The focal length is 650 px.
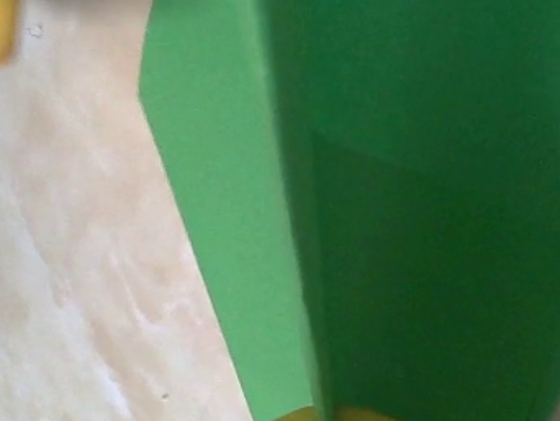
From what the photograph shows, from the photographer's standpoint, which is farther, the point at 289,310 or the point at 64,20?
the point at 64,20

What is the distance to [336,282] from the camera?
0.101 metres

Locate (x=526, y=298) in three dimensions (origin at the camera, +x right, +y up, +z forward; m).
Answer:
(0.032, -0.012, 0.082)

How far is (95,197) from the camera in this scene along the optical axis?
151 millimetres

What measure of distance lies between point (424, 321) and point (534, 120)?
32mm

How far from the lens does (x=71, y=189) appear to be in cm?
15.7

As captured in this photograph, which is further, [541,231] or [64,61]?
[64,61]

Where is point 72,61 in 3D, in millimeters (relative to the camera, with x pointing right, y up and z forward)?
(-48, 35, 152)

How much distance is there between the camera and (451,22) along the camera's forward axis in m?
0.085

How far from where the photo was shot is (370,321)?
97 mm

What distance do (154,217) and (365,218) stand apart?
0.181 feet

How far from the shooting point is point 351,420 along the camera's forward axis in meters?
0.085

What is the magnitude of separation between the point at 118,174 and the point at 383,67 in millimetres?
73

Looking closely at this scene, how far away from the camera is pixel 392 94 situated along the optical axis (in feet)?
0.302

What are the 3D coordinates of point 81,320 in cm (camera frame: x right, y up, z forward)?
(-4.8, -2.6, 15.9)

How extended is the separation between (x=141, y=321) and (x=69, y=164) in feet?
0.141

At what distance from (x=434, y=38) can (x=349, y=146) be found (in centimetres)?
2.0

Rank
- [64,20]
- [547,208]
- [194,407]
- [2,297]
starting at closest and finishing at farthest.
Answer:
[547,208] → [194,407] → [64,20] → [2,297]

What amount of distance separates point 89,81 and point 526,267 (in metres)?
0.107

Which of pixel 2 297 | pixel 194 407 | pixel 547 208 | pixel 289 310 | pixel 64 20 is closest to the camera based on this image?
pixel 547 208

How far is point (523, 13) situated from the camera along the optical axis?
7.9 centimetres

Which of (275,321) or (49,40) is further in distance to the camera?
(49,40)

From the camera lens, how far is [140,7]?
13.4cm
